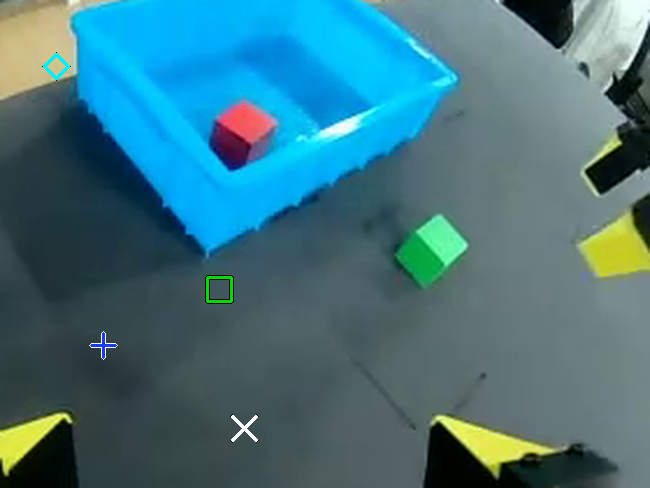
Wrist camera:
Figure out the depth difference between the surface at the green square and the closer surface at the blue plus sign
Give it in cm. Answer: Roughly 4.1 cm farther from the camera.
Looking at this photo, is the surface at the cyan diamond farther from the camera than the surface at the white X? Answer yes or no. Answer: yes
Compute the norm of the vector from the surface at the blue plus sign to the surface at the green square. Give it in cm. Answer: Looks like 7.1 cm.
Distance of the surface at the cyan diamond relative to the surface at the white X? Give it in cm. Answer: Straight line: 144.6 cm.
